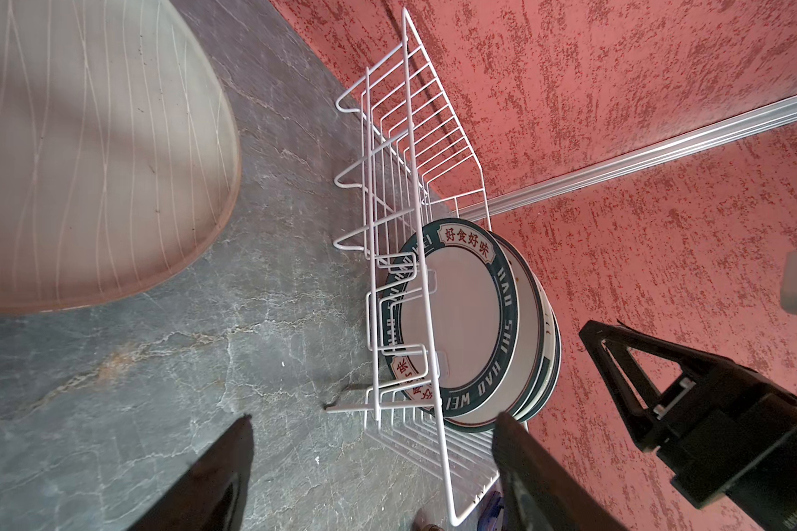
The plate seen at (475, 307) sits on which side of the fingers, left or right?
Right.
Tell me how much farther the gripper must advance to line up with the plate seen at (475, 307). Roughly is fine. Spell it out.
Seventeen centimetres.
